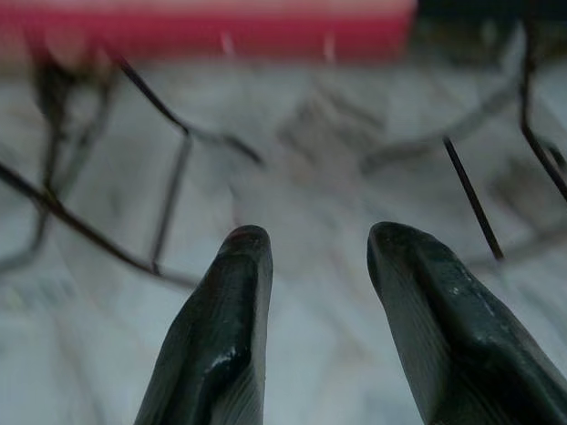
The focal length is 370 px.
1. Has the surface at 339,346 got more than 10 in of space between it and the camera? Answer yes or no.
yes
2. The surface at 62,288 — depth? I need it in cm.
Its depth is about 85 cm.
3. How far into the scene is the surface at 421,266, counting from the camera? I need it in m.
It's about 0.07 m away.
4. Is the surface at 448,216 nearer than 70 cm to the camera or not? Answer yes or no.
no
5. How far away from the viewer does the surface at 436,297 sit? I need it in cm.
The camera is 6 cm from the surface at 436,297.
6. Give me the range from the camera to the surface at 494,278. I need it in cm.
87 cm.
